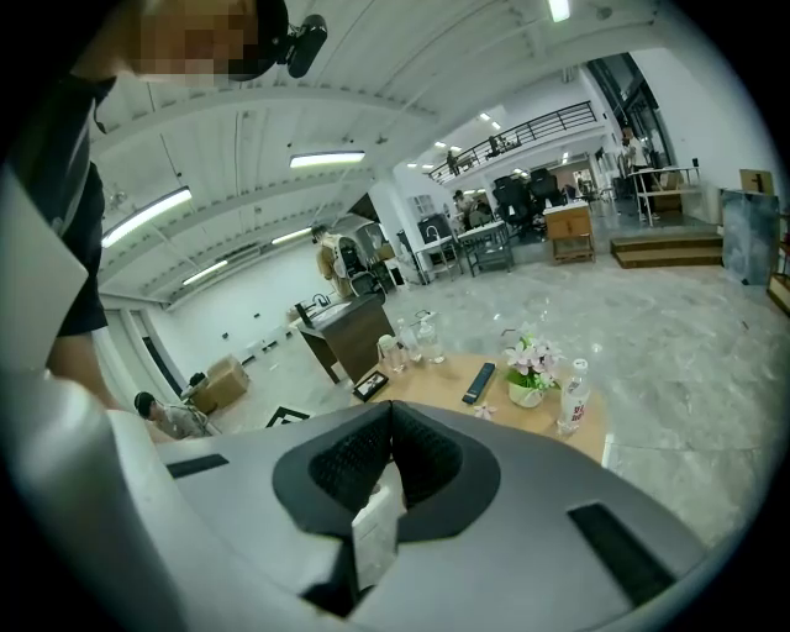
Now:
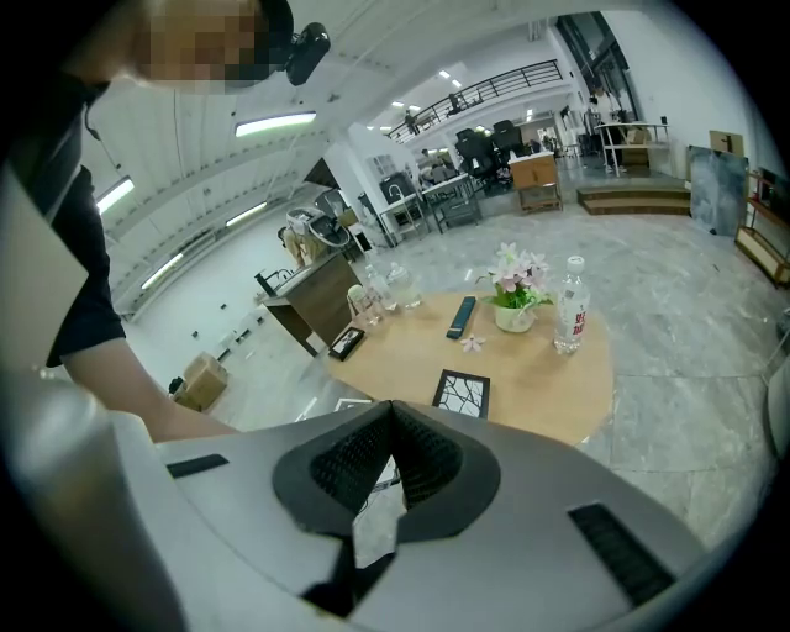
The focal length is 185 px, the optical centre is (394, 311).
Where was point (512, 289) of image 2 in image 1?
[525, 372]
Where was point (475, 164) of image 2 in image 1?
[511, 211]
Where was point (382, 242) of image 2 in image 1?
[414, 279]
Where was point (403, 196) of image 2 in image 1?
[439, 238]
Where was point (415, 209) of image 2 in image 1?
[449, 250]
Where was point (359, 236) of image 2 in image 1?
[394, 271]
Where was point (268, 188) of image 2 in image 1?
[315, 214]
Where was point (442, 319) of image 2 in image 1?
[461, 380]
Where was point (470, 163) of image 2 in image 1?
[506, 210]
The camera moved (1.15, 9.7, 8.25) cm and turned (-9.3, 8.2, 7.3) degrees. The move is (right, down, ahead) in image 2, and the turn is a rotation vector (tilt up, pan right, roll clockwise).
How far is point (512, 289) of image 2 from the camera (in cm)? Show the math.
Match in image 1: (525, 372)
Lens distortion: too large to triangulate
Depth: about 38.9 cm
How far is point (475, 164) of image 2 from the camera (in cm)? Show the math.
Match in image 1: (511, 211)
Lens distortion: too large to triangulate
Depth: about 249.5 cm
